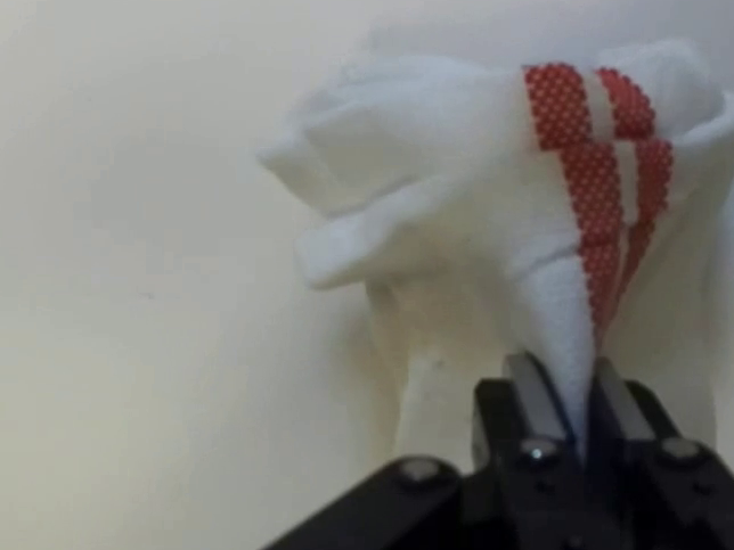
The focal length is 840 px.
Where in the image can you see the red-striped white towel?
(481, 179)

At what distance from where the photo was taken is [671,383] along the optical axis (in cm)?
24.0

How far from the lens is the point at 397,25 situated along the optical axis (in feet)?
0.76

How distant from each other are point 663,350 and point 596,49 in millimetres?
87

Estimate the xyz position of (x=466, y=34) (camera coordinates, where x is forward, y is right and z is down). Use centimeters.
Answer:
(23.1, 2.7, -6.5)

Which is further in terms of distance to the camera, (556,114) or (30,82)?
(30,82)

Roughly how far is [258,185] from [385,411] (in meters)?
0.08

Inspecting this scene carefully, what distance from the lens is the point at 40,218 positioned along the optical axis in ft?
0.84

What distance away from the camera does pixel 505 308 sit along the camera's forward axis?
168 millimetres

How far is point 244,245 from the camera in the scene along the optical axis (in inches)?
10.01

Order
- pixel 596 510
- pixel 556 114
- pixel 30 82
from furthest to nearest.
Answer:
pixel 30 82 > pixel 556 114 > pixel 596 510

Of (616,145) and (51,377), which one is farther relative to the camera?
(51,377)

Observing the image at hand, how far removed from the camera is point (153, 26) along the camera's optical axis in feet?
0.78

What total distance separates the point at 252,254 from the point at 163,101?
0.05 m

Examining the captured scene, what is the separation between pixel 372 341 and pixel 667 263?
9.1 centimetres

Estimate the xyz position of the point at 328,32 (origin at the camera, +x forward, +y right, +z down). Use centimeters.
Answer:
(23.4, -1.0, -6.6)

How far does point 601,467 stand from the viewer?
0.15 metres

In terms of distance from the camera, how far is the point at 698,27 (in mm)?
224
